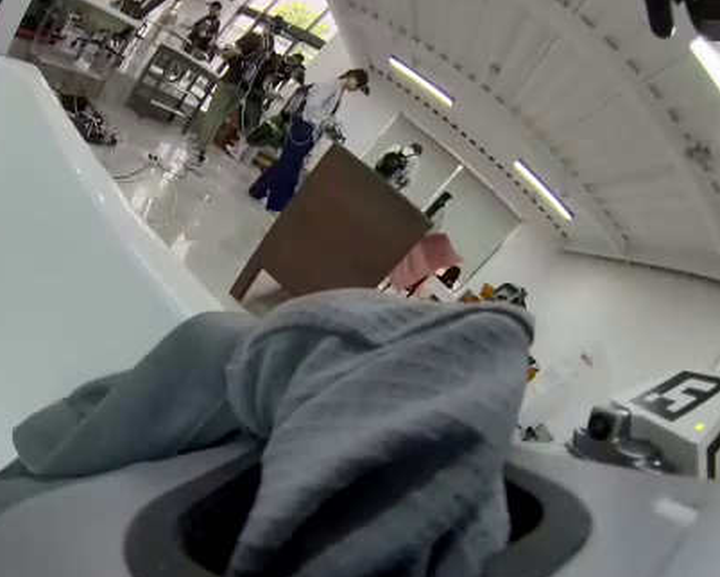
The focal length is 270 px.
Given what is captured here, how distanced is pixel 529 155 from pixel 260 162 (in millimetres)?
3942

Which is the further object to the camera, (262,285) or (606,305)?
(606,305)

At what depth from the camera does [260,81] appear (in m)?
2.061

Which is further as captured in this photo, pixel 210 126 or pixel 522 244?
pixel 522 244

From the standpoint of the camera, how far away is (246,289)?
1062 millimetres

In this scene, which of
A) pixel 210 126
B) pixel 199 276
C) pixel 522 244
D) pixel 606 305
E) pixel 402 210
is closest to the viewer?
pixel 402 210

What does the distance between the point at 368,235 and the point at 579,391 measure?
116.30 inches

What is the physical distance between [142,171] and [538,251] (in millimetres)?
5980

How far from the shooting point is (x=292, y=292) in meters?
1.014

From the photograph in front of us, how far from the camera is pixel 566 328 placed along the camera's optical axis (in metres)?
3.355

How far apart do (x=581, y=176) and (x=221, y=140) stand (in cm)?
473.0

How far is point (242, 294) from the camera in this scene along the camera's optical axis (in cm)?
106.9

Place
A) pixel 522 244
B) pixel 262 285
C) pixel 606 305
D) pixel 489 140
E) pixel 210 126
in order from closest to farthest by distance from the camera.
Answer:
pixel 262 285
pixel 210 126
pixel 606 305
pixel 489 140
pixel 522 244

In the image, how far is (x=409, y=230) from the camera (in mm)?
896

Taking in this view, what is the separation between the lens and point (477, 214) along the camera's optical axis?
16.499 ft

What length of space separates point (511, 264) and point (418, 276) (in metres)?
3.789

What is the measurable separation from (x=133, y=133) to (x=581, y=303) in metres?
5.519

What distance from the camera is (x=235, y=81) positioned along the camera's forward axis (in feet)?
6.744

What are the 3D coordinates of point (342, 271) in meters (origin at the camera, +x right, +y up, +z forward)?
(-0.060, 0.062, 0.965)

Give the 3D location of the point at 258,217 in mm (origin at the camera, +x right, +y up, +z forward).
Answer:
(-786, 561, 2018)

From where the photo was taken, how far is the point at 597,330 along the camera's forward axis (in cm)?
280.8

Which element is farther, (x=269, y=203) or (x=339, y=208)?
(x=269, y=203)

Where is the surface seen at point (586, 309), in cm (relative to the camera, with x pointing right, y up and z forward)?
(326.5, -24.5, 323.6)
